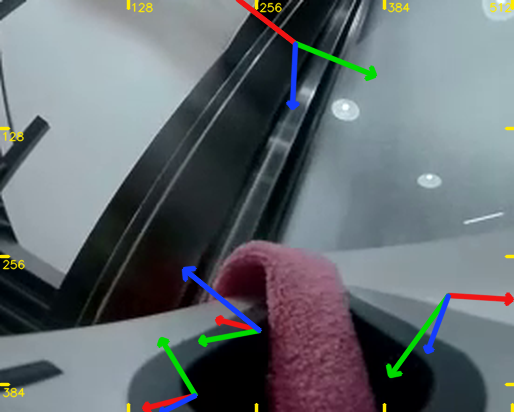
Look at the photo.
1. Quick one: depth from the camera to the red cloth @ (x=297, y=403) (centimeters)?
~7 cm
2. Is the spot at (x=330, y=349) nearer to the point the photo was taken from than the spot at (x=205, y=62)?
Yep
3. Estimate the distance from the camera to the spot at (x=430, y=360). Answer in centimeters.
~6 cm
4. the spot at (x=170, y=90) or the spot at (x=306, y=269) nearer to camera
The spot at (x=306, y=269)
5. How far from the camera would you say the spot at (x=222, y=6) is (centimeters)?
~430 cm
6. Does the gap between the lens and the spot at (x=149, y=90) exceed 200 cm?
Yep
